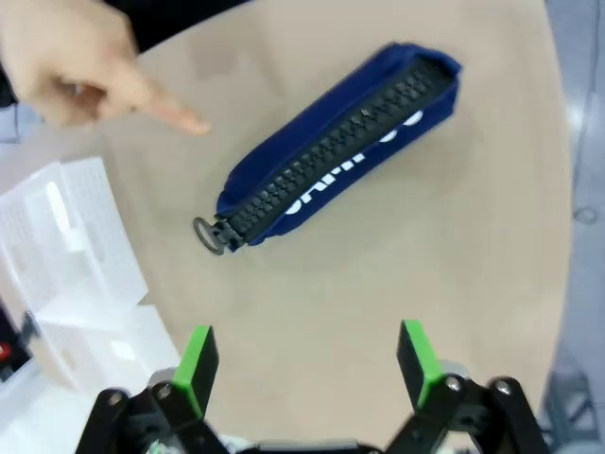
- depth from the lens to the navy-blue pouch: 7 in.
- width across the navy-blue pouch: 3 in.
